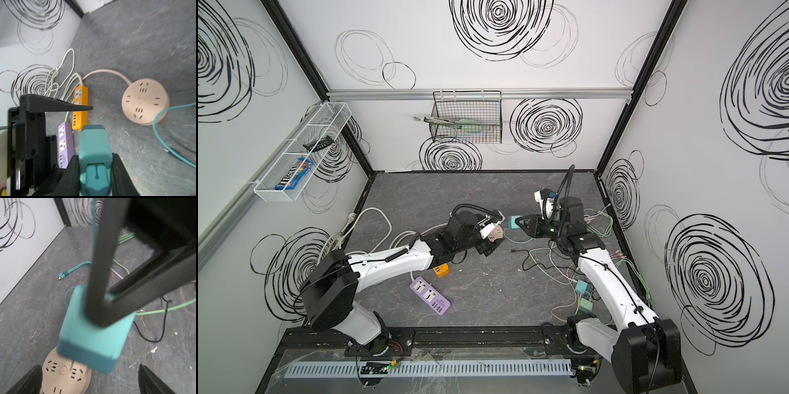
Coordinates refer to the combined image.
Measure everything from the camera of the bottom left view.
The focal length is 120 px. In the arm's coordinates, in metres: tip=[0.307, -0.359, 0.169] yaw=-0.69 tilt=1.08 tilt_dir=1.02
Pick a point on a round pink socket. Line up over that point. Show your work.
Round pink socket: pixel (62, 385)
Spot straight below the gripper: (89, 371)
Offset right in the picture ~ -0.090 m
Offset up in the picture ~ -0.006 m
Picture right, in the arm's axes = (cos(yaw), sin(yaw)) = (cos(-0.69), sin(-0.69)) = (0.771, -0.637)
Picture up, in the arm's axes = (-sin(yaw), cos(yaw)) = (0.637, 0.771)
Move = offset right * picture right + offset up * picture up = -0.090 * (0.771, -0.637) + (-0.006) * (0.637, 0.771) = (-0.073, 0.053) m
New position = tip + move = (0.307, -0.359) + (-0.073, 0.053) = (0.234, -0.306) m
Length of the move = sqrt((-0.073)**2 + 0.053**2) = 0.090 m
Lined up before the move (within 0.02 m)? 0.090 >= 0.02, so no
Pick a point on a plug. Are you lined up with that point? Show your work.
Plug: pixel (92, 335)
Spot straight below the gripper: (89, 371)
Offset right in the picture ~ 0.013 m
Offset up in the picture ~ 0.013 m
Picture right, in the arm's axes = (cos(yaw), sin(yaw)) = (cos(-0.69), sin(-0.69)) = (0.771, -0.637)
Picture up, in the arm's axes = (-sin(yaw), cos(yaw)) = (0.637, 0.771)
Move = offset right * picture right + offset up * picture up = 0.013 * (0.771, -0.637) + 0.013 * (0.637, 0.771) = (0.018, 0.002) m
New position = tip + move = (0.307, -0.359) + (0.018, 0.002) = (0.325, -0.357) m
Length of the move = sqrt(0.018**2 + 0.002**2) = 0.018 m
Lined up (within 0.02 m)? 0.018 < 0.02, so yes
